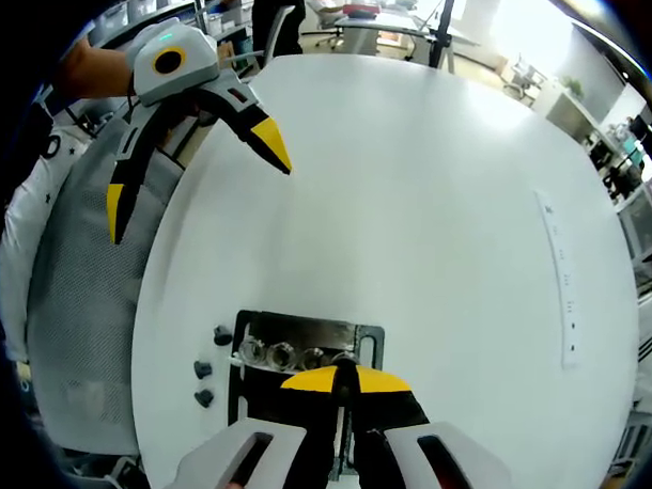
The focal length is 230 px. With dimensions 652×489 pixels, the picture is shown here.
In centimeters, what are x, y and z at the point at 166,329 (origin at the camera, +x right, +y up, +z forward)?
(-18.3, -9.1, 19.6)

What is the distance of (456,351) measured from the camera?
178mm

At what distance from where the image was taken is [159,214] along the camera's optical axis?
0.882 feet

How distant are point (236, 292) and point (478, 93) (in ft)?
2.321

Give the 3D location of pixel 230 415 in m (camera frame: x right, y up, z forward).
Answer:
(-0.096, -0.161, 0.157)

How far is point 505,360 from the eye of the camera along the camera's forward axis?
16.7 cm

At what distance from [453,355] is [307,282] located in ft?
0.537

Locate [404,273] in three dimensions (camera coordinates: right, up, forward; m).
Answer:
(0.078, -0.029, 0.215)

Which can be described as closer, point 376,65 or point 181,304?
point 181,304

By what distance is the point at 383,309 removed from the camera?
0.660 ft

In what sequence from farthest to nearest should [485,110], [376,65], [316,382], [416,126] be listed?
[376,65]
[485,110]
[416,126]
[316,382]

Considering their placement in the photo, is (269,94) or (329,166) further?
(269,94)

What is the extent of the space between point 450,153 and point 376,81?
9.74 inches

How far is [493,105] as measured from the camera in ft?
1.274

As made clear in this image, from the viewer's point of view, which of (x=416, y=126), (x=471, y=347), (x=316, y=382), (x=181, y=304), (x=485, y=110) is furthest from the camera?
(x=485, y=110)

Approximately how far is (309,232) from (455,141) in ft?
0.942

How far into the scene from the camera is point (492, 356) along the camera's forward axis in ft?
0.563

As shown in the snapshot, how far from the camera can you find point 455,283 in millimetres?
208

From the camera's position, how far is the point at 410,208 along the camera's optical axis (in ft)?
0.809

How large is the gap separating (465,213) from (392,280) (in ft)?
0.447

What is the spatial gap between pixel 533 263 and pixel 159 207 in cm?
53.9

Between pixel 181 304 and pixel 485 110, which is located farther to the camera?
pixel 485 110

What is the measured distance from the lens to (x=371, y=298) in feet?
0.675
